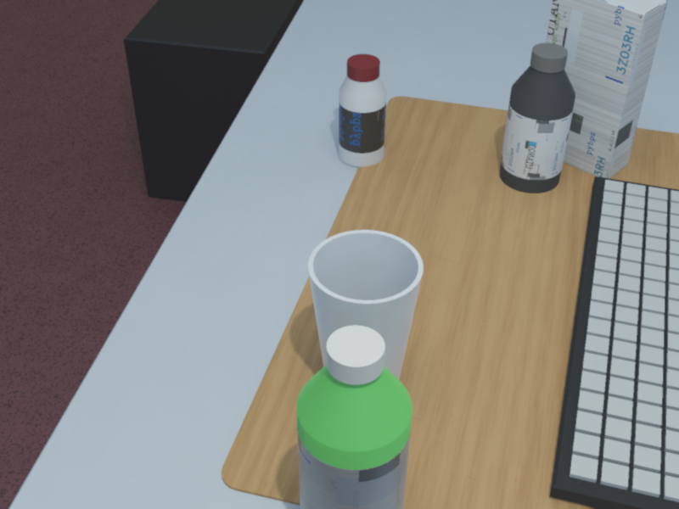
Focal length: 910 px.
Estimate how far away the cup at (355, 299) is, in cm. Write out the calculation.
Physical size ≈ 6.6 cm
Endpoints: (312, 292), (414, 309)
Apparent size = √((414 - 312)² + (309 - 292)²) = 103 px
Depth = focal length × physical size / apparent size = 910 × 6.6 / 103 = 58.3 cm
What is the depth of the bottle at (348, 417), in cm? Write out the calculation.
Physical size ≈ 6.1 cm
Endpoints: (297, 417), (411, 417)
Apparent size = 411 - 297 = 114 px
Depth = focal length × physical size / apparent size = 910 × 6.1 / 114 = 48.7 cm
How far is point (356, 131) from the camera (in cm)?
83.9
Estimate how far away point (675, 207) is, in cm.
78.6
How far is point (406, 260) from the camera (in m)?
0.601
